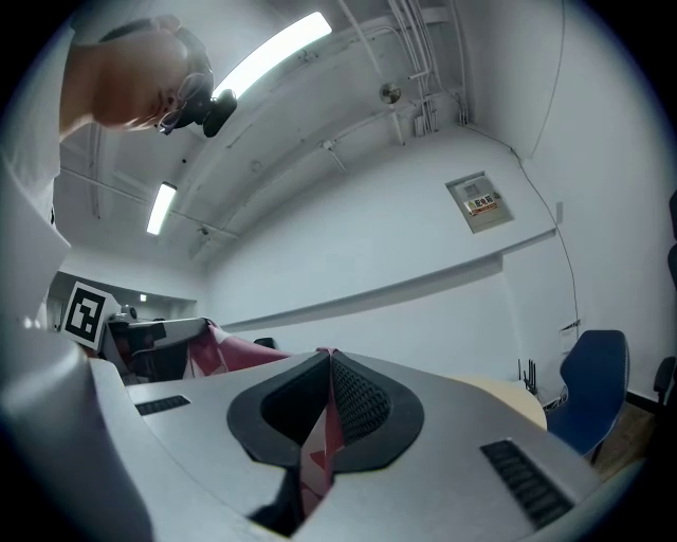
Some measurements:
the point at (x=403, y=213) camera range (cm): 134.3
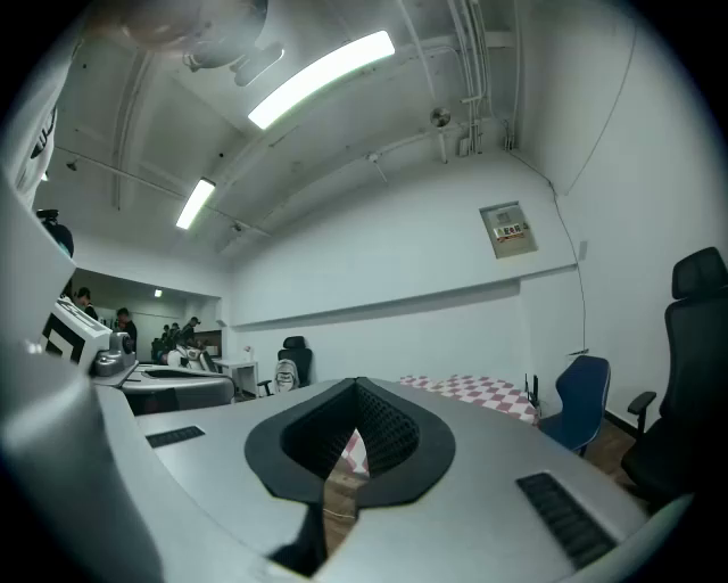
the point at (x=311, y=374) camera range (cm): 206.9
